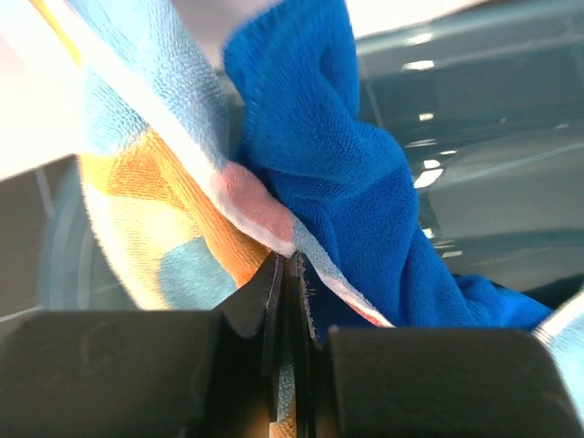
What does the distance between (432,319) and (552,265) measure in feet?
0.296

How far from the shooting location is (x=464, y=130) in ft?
0.608

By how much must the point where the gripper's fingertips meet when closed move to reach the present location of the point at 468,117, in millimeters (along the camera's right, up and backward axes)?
(94, 71, -36)

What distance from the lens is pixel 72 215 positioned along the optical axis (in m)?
0.213

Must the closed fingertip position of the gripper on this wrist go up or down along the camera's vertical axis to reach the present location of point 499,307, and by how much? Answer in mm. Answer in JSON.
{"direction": "down", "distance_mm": 18}

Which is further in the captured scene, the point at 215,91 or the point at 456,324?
the point at 456,324

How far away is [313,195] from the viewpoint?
0.122m

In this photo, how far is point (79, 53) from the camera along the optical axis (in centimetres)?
9.6

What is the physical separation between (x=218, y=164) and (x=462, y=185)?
134 millimetres

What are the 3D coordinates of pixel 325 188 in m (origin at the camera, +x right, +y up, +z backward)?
(0.011, 0.010, -0.119)

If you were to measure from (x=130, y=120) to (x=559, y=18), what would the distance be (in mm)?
212

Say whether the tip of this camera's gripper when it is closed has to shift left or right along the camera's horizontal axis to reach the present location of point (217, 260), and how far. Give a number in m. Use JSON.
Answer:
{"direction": "left", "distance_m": 0.025}

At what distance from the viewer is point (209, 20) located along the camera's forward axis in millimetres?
202

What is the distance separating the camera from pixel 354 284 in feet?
0.451

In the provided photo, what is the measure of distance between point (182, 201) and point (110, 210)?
26 millimetres

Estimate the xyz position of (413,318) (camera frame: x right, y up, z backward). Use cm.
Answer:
(4.6, -3.9, -13.7)

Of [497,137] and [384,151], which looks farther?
[497,137]

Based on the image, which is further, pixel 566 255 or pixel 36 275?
pixel 36 275

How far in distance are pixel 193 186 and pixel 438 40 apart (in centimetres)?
15.6

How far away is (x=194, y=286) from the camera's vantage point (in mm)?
142

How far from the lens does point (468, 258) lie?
0.184 meters

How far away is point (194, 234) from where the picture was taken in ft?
0.436

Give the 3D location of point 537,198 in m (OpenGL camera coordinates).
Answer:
(0.124, 0.010, -0.180)

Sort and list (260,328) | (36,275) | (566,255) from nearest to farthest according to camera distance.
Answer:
(260,328)
(566,255)
(36,275)

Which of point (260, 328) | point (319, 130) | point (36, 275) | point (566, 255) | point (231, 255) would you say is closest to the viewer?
point (260, 328)

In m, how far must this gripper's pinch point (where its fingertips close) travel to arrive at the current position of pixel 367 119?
0.093

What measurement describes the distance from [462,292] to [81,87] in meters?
0.157
